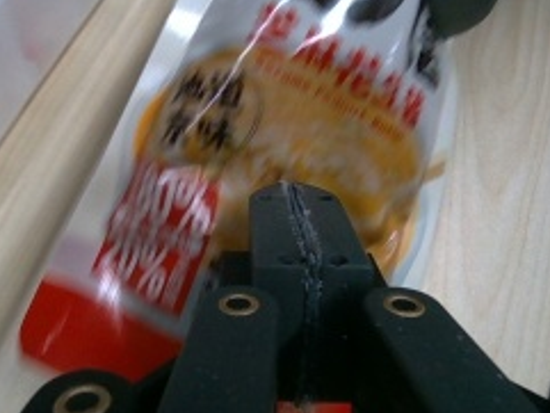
If I'm looking through this camera, how far away is pixel (208, 306)? Report lengths in mm. Just the number.
68
Camera-to-pixel (327, 179) range? Report lengths in mm. Just the number.
99
Could you work out the distance between pixel (327, 179) and pixel (208, 306)? Report lengths in mm. Just the number.
42
Between pixel (539, 261) and pixel (370, 311), which is at greater depth?
pixel (539, 261)
In this picture, how far from the camera is pixel (115, 7)? Report lengths in mm. Just the number.
177
How far from the camera would you say pixel (160, 268) is? Report lengths in mm. Just the number.
92
How far is pixel (336, 270) from me, looking through this camera? Report lengths in mm. Just the number.
75
